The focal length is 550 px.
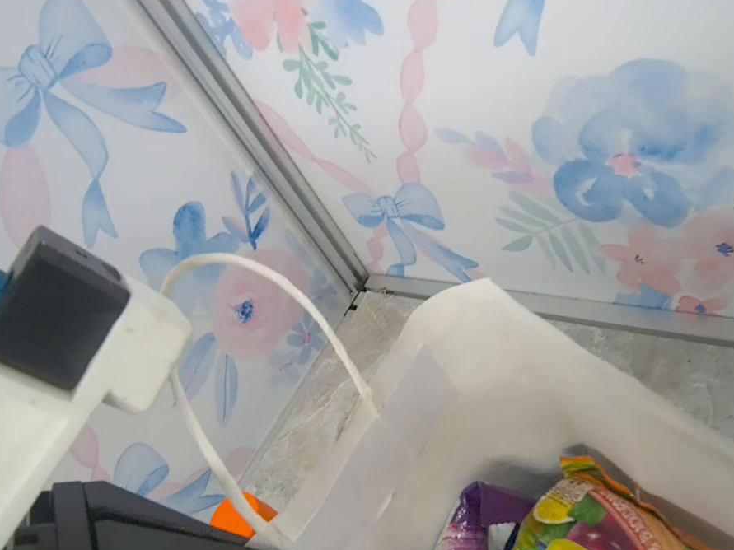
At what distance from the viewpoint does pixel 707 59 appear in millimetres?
346

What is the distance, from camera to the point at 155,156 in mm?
592

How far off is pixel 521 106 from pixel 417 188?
0.16m

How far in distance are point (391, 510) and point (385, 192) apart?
1.374 feet

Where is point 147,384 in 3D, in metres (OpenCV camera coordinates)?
(-0.063, 0.030, 0.157)

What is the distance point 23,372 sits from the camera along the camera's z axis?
144mm

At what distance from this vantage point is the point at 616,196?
450mm

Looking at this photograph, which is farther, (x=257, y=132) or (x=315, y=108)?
(x=257, y=132)

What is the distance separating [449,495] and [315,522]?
0.08 m

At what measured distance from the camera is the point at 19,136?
19.89 inches

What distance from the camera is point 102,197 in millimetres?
557

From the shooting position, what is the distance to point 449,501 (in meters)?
0.28

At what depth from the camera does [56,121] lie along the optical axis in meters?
0.53

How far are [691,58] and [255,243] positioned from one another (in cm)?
48.3

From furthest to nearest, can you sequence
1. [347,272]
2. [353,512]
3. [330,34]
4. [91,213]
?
1. [347,272]
2. [91,213]
3. [330,34]
4. [353,512]

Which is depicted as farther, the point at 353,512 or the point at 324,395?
the point at 324,395

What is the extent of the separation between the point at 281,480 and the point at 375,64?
0.40 meters

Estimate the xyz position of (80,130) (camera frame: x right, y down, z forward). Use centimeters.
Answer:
(-26.9, -12.5, 54.1)

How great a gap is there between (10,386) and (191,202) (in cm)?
50.4

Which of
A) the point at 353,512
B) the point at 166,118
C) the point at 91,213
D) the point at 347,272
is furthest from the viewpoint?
the point at 347,272

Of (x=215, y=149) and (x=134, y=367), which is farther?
(x=215, y=149)

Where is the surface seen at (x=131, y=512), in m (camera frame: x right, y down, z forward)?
(-0.082, 0.078, 0.189)

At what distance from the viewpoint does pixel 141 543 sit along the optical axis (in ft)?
0.59
